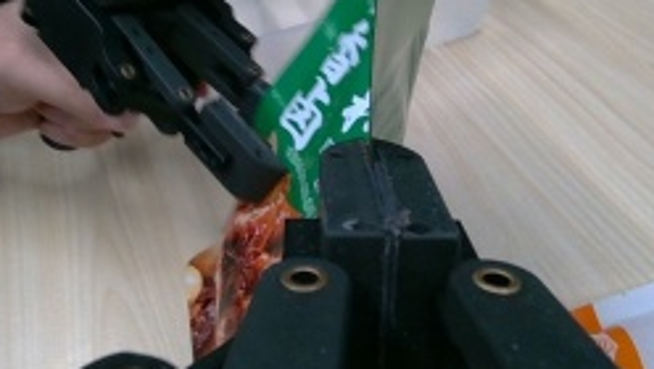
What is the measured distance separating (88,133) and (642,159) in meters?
0.294

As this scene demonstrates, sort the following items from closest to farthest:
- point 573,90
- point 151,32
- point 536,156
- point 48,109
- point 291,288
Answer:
1. point 291,288
2. point 151,32
3. point 48,109
4. point 536,156
5. point 573,90

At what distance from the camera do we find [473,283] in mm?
71

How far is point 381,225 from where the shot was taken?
79mm

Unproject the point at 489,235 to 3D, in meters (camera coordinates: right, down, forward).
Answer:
(0.080, 0.025, 0.291)

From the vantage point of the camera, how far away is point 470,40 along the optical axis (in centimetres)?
39.9

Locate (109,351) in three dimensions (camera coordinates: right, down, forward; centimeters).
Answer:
(-9.8, 7.5, 26.1)

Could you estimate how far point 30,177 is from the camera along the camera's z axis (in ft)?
1.101

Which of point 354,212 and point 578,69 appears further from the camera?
point 578,69

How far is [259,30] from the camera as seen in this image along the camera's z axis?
16.53 inches

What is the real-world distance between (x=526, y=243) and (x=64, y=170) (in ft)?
0.862

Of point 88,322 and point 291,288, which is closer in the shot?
point 291,288

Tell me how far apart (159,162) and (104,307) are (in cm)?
9.6

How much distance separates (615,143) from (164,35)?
0.251 m

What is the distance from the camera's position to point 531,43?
0.393 m

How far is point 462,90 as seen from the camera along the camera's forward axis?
1.195 ft

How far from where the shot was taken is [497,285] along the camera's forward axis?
7.2cm

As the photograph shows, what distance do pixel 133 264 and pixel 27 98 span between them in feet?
0.314

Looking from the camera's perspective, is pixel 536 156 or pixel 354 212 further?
pixel 536 156

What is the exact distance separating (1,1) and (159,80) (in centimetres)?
9.4

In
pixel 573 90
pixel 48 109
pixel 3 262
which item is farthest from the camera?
pixel 573 90

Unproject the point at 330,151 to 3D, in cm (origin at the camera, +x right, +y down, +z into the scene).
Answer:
(0.1, -0.6, 11.0)

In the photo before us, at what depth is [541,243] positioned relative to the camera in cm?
28.6
